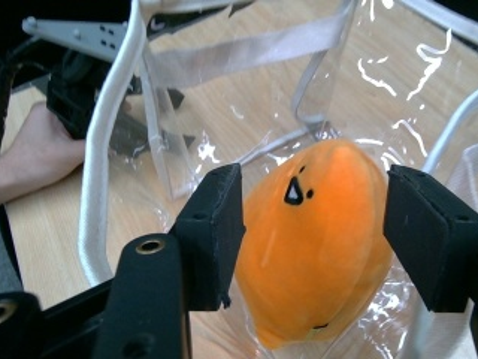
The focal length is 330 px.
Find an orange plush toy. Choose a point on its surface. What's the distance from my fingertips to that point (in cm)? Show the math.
Where the fingertips would meet: at (313, 198), depth ≈ 11.2 cm
Orange plush toy: at (312, 265), depth ≈ 18.1 cm
Ahead = object depth − fingertip depth = 18.1 − 11.2 = 6.9 cm
Right of the fingertips ≈ 0.5 cm
Down from the fingertips ≈ 4.2 cm
Distance = √(ahead² + right² + down²) = √(6.9² + 0.5² + 4.2²) = 8.1 cm
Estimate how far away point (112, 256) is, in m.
0.306
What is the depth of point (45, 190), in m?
0.345
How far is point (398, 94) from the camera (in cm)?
41.1
